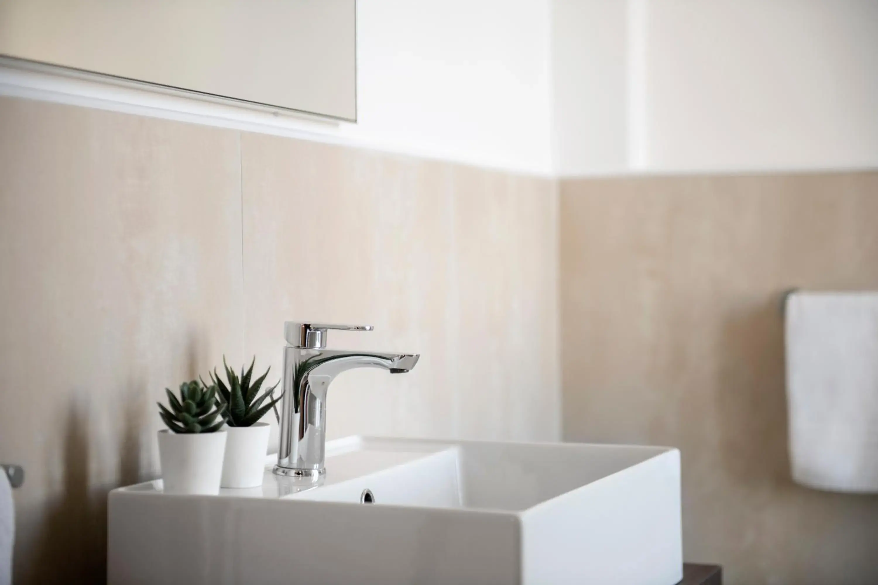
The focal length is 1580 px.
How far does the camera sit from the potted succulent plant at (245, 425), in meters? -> 1.569 meters.
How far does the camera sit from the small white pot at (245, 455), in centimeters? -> 155.4 centimeters.
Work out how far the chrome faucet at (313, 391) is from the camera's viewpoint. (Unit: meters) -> 1.649 meters.
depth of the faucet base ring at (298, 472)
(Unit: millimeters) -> 1629 millimeters.
